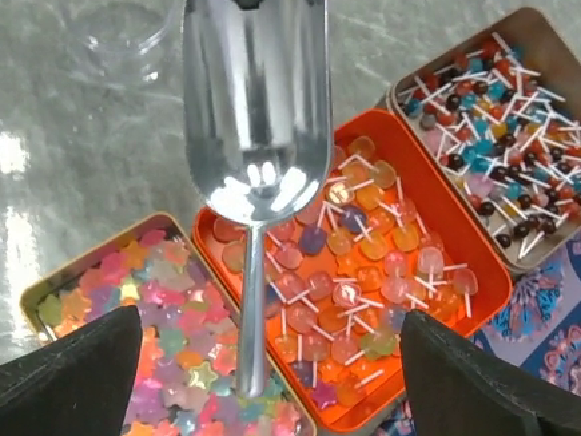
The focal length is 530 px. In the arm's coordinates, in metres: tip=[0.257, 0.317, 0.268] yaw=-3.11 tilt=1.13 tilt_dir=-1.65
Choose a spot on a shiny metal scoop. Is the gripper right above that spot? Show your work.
Shiny metal scoop: pixel (255, 63)
Spot straight below the gripper: (244, 336)
Gap right in the image: about 0.000 m
Gap up in the image: about 0.103 m
Image right, in the arm's axes = (cos(yaw), sin(yaw)) = (cos(-3.11), sin(-3.11)) = (-1.000, -0.032)
Image up, in the arm's axes = (-sin(yaw), cos(yaw)) = (0.032, -1.000)
Move = gap right * image right + gap up * image up = 0.000 * (-1.000, -0.032) + 0.103 * (0.032, -1.000) = (0.003, -0.103) m
Target = tip + move = (0.257, 0.317) + (0.003, -0.103) = (0.260, 0.214) m
Length of the move = sqrt(0.003^2 + (-0.103)^2) = 0.103 m
Lined up (within 0.02 m)? 0.103 >= 0.02, so no
